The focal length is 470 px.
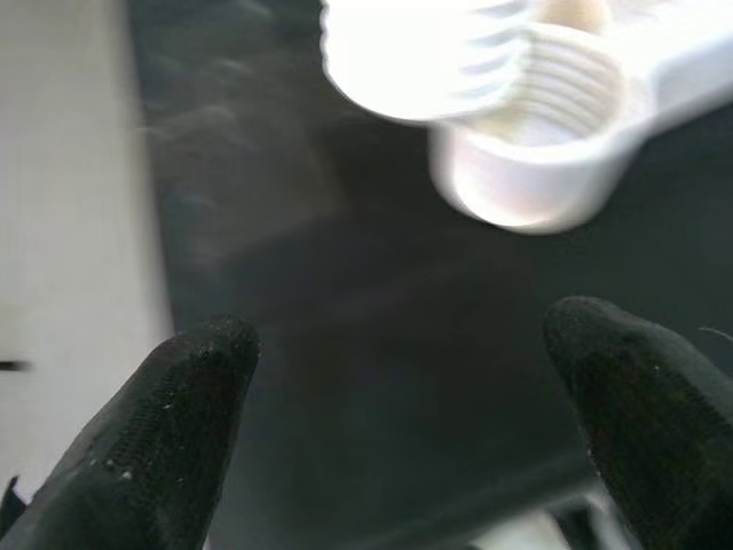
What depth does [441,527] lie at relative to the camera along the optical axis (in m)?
0.170

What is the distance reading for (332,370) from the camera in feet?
0.644

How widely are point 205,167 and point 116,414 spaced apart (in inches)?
8.67

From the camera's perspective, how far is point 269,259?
23.0cm

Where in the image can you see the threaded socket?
(515,172)

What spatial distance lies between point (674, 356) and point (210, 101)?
0.284 meters

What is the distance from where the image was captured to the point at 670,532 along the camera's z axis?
0.212ft

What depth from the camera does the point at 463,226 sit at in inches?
8.92

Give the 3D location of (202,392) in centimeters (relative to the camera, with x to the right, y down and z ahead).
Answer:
(-2.7, 1.9, 7.5)

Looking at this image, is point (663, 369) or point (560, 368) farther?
point (560, 368)

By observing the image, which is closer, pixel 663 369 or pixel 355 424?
pixel 663 369

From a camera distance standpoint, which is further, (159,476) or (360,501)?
(360,501)

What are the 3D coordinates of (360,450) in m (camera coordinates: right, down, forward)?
(-0.003, 0.069, 0.181)

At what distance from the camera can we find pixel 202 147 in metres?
0.268

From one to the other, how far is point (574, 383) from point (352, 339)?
125mm

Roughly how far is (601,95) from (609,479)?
0.537 ft

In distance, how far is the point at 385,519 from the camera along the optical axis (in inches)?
6.75

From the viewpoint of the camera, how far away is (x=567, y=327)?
91 millimetres
